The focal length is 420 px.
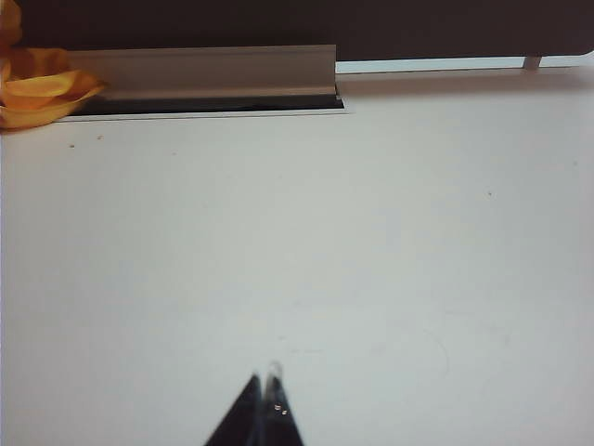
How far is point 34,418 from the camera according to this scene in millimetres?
218

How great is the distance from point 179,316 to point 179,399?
0.194 feet

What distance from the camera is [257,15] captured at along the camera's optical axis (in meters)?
0.58

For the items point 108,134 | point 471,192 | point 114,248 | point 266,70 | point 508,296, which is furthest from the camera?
point 266,70

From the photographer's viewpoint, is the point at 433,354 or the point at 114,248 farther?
the point at 114,248

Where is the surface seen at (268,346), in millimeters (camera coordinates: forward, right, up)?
(252, -22, -73)

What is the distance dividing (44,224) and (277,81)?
0.38m

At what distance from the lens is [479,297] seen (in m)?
0.28

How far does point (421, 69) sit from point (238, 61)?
0.29 meters

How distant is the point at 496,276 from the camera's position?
298 mm

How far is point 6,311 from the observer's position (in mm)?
277

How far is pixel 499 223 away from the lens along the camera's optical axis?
34.7 cm

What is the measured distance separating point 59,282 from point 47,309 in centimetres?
2.6

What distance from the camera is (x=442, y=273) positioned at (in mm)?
300

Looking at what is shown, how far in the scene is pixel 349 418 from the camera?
21.6cm

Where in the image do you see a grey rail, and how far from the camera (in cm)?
(205, 73), 60.0 cm

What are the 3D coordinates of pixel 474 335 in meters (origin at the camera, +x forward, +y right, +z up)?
(0.256, 0.103, -0.068)

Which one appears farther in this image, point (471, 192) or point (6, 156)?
point (6, 156)
